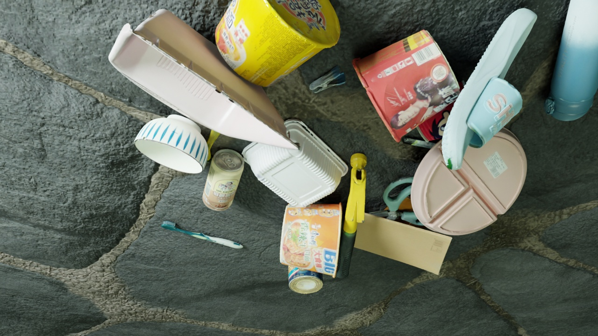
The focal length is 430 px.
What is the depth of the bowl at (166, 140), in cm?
70.2
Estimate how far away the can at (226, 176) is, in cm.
79.3
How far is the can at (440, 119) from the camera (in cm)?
68.7
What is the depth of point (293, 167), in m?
0.749
